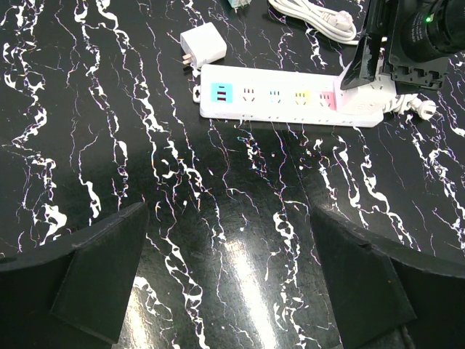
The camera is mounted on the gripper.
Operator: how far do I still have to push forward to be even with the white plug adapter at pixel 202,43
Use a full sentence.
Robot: Along where the gripper points, the separation between its tips and the white plug adapter at pixel 202,43 is 36.4 cm.
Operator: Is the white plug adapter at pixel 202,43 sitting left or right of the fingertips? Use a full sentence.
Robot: The side of the gripper that the white plug adapter at pixel 202,43 is on is the left.
